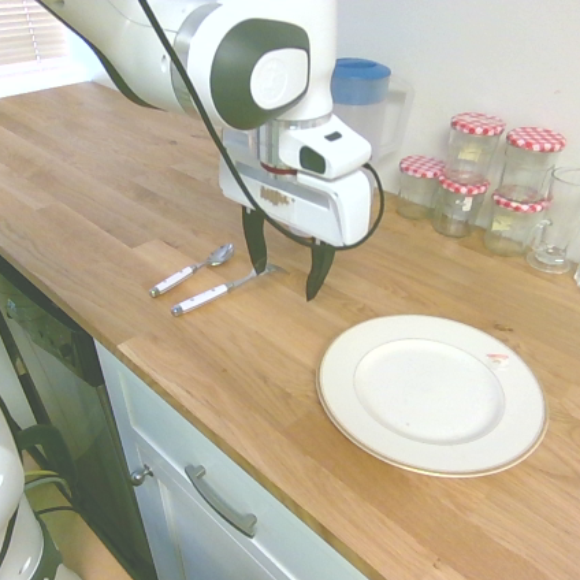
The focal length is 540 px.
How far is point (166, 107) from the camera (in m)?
0.485
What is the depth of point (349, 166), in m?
0.519
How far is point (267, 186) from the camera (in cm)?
60.1
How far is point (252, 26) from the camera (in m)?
0.408
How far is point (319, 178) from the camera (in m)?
0.531
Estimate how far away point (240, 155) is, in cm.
60.7
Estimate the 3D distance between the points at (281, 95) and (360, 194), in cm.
13.8
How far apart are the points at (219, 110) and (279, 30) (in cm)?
7.5
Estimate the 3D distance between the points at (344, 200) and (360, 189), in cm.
2.5
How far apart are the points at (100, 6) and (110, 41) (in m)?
0.030
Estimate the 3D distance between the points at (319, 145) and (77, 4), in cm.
22.9
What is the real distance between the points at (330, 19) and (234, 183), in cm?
21.4
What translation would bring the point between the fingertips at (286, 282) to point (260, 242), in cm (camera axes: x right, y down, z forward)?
-3.3, -4.9, -1.0
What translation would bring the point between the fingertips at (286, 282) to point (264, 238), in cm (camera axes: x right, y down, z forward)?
-2.8, -5.4, -0.8
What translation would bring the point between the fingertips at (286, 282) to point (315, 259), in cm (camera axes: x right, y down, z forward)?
3.2, -2.0, -7.2
